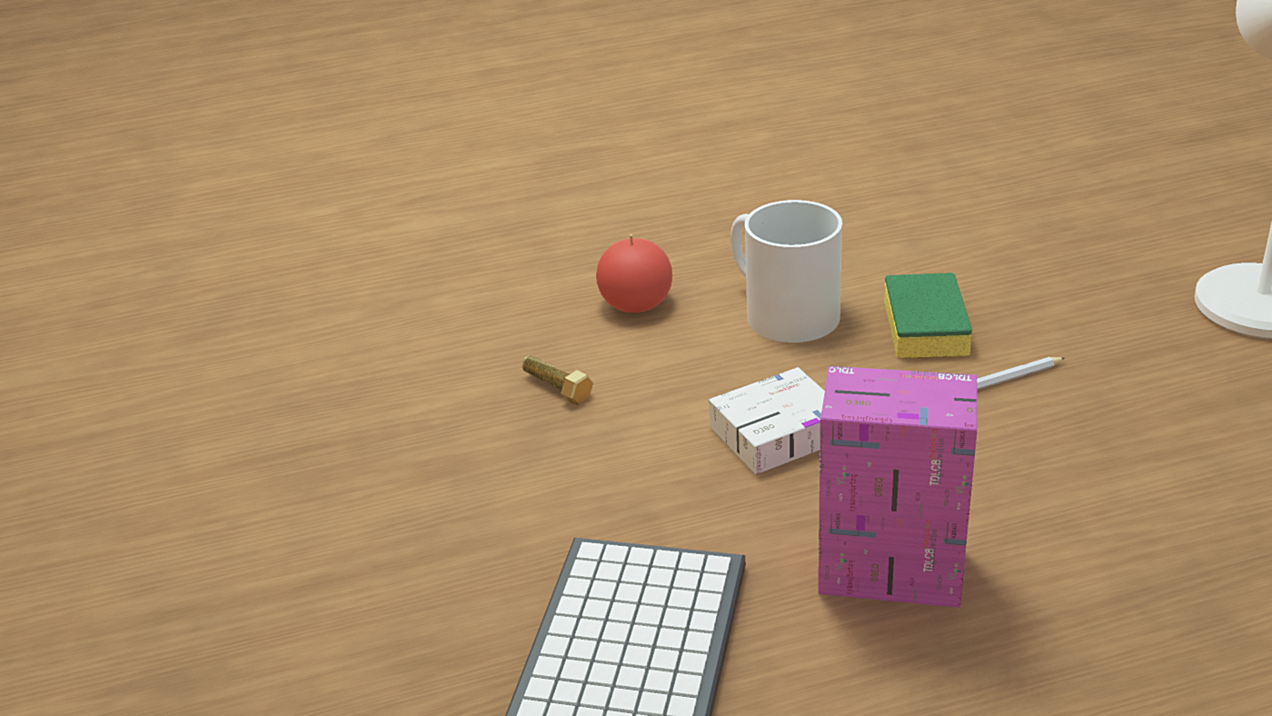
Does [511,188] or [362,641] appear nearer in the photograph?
[362,641]

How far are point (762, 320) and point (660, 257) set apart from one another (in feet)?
0.376

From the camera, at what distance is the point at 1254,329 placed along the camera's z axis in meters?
1.157

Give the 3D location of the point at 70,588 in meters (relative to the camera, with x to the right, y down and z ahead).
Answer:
(-0.429, 0.175, 1.002)

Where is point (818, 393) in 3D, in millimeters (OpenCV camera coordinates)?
(151, 30, 1092)

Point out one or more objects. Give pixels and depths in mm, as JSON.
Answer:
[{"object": "box", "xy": [770, 420], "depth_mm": 1067}, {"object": "bolt", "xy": [560, 379], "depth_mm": 1156}]

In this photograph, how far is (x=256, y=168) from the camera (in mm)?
1601

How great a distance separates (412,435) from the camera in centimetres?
113.3

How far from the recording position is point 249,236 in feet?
4.776

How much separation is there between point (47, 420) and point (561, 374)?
0.467 metres

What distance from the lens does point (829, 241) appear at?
116.3cm

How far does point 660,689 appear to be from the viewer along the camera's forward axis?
85.8 centimetres

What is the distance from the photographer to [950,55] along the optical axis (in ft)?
5.715

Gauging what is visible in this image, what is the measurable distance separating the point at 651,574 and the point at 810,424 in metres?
0.199

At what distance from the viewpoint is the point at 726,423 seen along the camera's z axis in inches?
42.49

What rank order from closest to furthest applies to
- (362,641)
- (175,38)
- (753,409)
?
(362,641)
(753,409)
(175,38)

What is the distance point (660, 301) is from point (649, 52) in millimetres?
681

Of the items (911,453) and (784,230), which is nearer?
(911,453)
